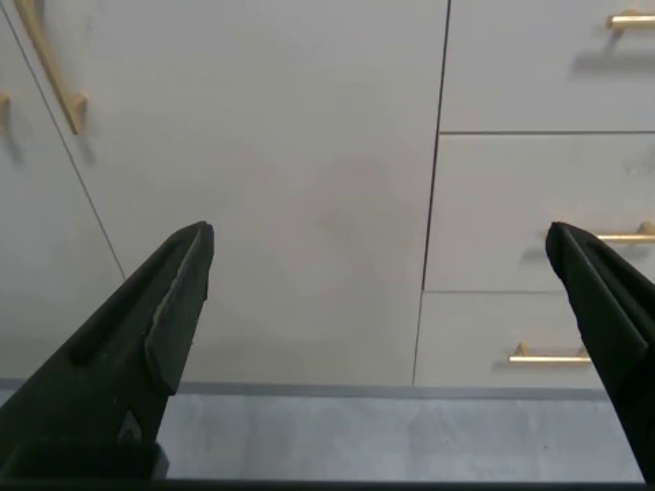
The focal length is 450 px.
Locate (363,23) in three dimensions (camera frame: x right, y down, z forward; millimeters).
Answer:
(30, -180, 360)

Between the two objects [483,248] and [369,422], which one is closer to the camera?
[483,248]

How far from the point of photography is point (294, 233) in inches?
19.60

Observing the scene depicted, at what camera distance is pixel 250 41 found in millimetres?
377

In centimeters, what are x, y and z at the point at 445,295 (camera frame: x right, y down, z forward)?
(14.4, 6.0, 53.4)

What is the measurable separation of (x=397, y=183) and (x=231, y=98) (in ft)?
0.580

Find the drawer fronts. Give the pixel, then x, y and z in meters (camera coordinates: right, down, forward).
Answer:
[598, 205], at (0.280, -0.042, 0.446)

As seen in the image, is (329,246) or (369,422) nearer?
(329,246)

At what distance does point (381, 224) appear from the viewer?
479 mm

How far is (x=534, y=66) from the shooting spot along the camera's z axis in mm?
369

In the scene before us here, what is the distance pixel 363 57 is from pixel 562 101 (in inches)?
7.14

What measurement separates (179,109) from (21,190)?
0.217 meters

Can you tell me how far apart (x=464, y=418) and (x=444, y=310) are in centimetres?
27.0

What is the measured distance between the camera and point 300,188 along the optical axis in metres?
0.462

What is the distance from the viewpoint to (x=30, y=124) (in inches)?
17.58

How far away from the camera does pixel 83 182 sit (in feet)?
1.593

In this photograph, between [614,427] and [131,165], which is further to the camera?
[614,427]

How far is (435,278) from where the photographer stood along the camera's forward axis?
20.42 inches
